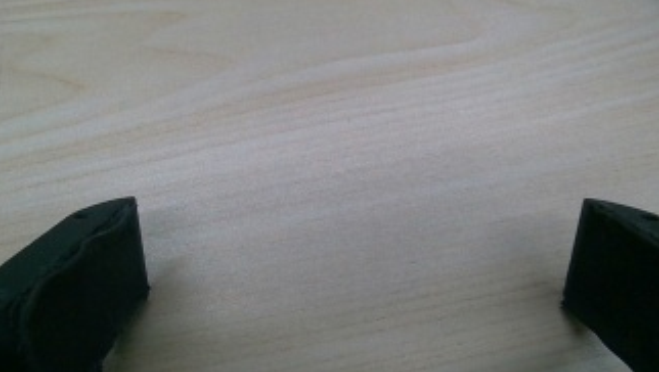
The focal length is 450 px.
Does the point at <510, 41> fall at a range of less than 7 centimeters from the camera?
no

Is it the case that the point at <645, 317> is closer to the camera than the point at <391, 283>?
yes

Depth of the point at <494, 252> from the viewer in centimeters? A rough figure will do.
10 centimeters.

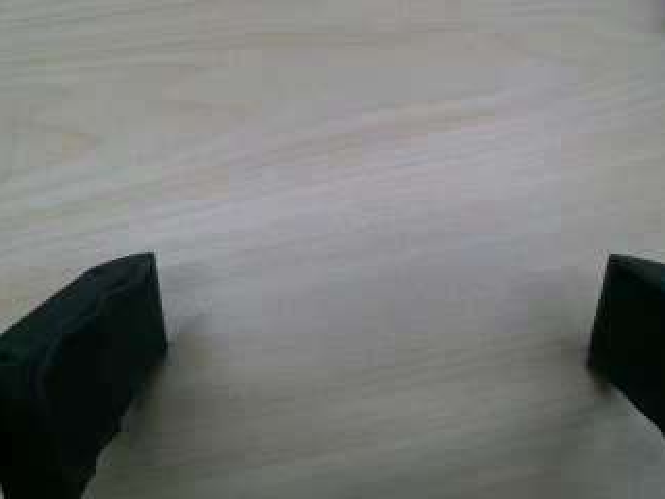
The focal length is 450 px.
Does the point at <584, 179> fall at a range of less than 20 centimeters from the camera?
yes

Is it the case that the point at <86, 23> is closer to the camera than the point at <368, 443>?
no

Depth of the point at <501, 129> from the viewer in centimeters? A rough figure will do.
12 centimeters.

